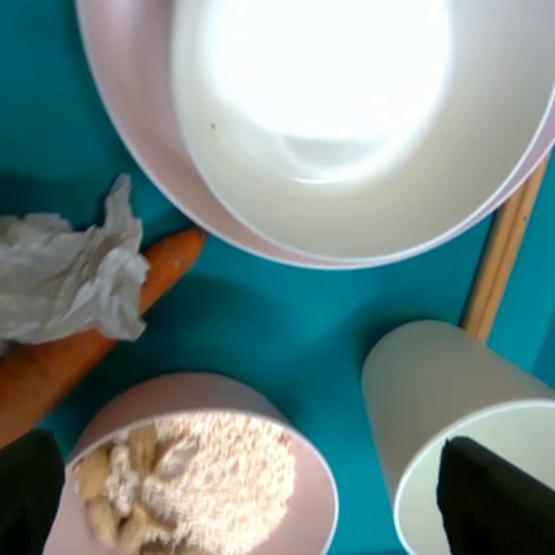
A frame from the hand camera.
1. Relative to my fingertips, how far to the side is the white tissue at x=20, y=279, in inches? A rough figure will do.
Left 3 in
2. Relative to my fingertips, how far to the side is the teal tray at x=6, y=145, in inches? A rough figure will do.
Left 3 in
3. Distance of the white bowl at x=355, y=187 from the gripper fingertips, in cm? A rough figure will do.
13 cm
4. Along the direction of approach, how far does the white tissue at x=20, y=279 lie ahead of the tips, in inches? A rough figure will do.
3 in
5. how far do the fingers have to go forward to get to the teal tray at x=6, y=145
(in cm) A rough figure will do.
11 cm
